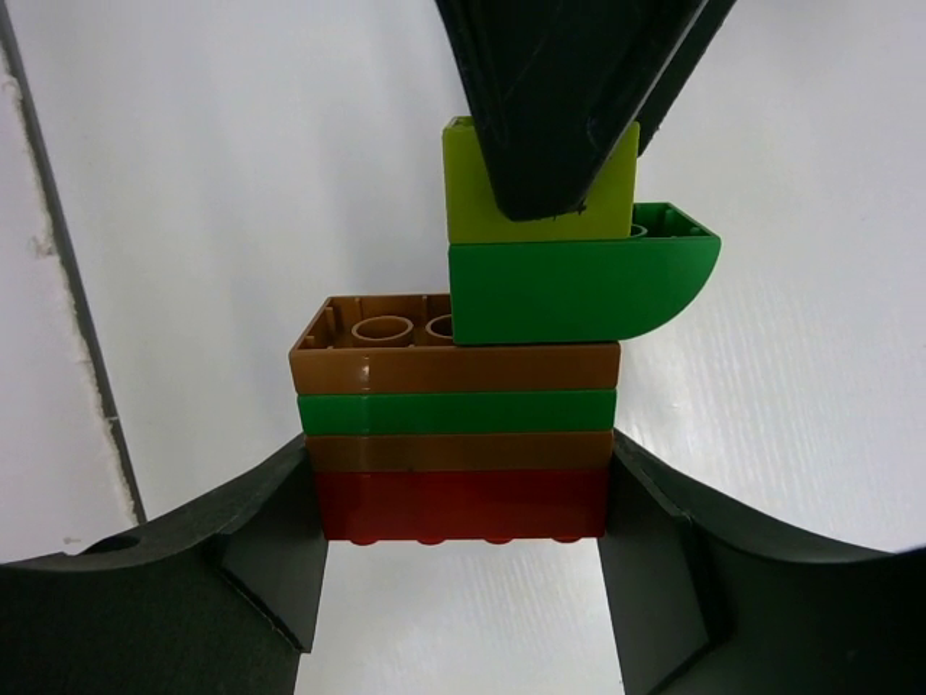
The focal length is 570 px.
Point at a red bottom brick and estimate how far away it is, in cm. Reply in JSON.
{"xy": [489, 506], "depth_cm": 12.3}
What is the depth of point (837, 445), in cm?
26.6
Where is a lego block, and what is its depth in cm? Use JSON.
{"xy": [557, 290], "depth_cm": 10.1}
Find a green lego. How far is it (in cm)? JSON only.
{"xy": [502, 411], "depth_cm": 11.2}
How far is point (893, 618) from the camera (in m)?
0.047
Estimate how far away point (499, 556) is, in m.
0.292
